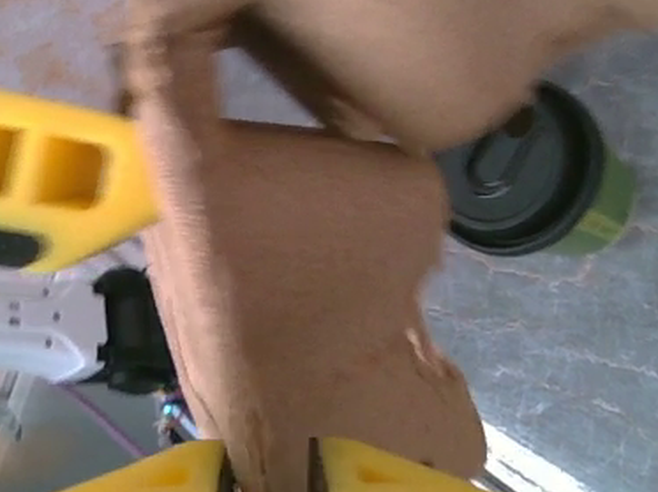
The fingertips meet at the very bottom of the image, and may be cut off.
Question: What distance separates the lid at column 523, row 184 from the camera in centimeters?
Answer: About 32.0 centimetres.

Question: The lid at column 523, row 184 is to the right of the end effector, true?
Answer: Yes.

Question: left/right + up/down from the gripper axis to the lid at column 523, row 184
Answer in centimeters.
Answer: 11.5 centimetres to the right, then 5.7 centimetres down.

